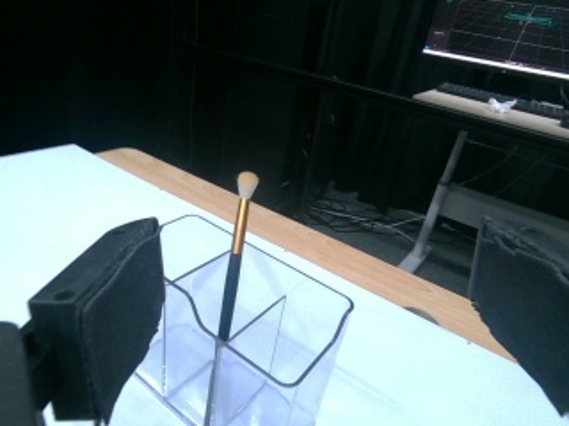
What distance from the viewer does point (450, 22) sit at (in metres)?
1.379

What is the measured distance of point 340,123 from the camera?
213.3 centimetres

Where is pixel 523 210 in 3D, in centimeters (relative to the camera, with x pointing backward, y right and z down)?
(-153.9, 95.4, -1.1)

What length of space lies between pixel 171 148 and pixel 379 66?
113.6cm

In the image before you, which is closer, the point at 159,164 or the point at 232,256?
the point at 232,256

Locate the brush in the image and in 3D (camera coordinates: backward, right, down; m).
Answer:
[233,258], at (-0.241, -0.032, 0.028)

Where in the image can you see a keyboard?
(520,102)

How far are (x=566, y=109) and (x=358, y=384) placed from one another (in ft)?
4.965

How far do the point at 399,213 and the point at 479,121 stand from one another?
129.5cm

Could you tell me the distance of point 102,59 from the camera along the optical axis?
48.88 inches

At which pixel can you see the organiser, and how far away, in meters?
(262, 341), 0.232 meters

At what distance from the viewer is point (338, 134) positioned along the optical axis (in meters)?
2.161

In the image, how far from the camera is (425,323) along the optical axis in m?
0.363

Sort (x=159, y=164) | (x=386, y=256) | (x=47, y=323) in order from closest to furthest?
1. (x=47, y=323)
2. (x=159, y=164)
3. (x=386, y=256)

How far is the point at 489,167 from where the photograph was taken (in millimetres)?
1674

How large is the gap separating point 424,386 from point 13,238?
0.395 metres

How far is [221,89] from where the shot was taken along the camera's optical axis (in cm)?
160.0

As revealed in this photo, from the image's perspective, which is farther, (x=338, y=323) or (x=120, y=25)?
(x=120, y=25)

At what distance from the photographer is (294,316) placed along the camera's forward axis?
9.31 inches

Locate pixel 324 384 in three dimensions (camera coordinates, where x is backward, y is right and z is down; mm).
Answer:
(-229, 24, 102)
